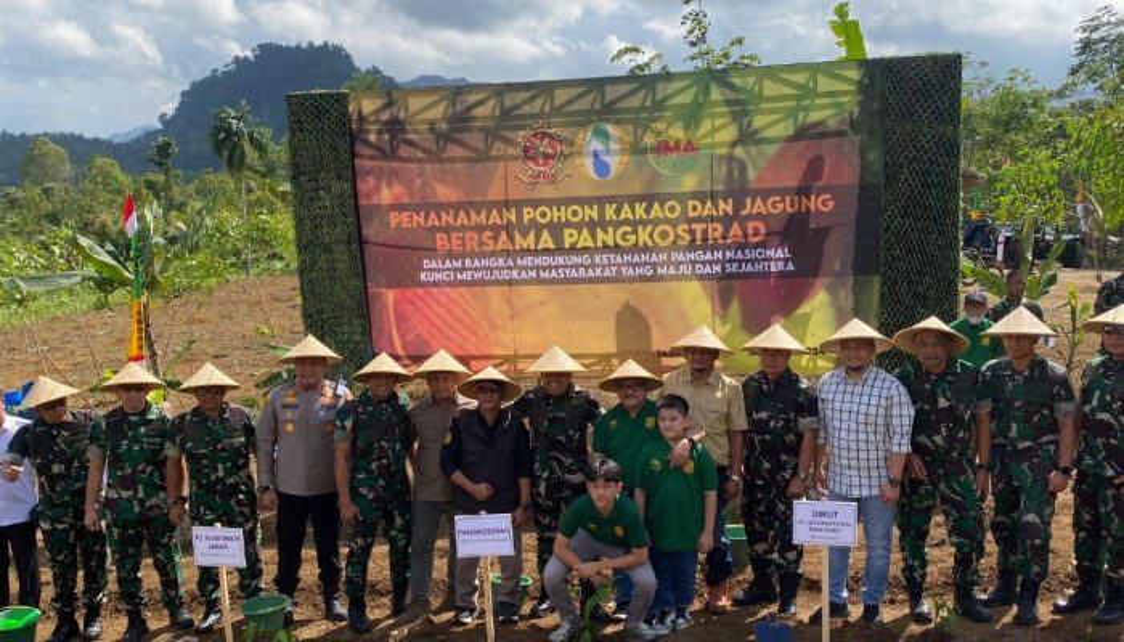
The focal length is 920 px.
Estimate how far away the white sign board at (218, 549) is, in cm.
492.2
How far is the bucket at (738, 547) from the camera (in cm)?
614.8
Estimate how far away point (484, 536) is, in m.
4.809
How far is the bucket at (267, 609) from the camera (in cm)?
511.3
